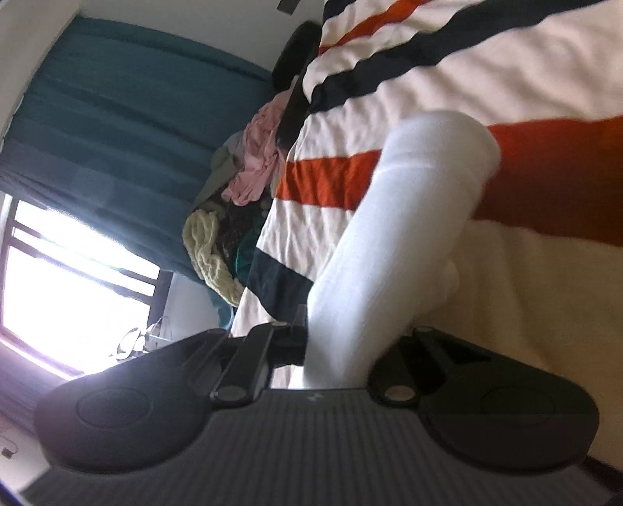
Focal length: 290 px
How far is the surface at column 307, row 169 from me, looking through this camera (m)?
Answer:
0.464 m or so.
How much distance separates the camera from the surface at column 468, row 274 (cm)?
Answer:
It's 16.6 cm away.
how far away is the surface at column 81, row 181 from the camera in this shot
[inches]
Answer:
Its depth is about 47.6 in.
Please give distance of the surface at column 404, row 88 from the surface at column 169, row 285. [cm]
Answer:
Roughly 163.3 cm.
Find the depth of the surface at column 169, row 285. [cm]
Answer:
Roughly 153.3 cm from the viewpoint.
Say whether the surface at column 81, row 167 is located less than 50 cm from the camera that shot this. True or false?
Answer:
False.
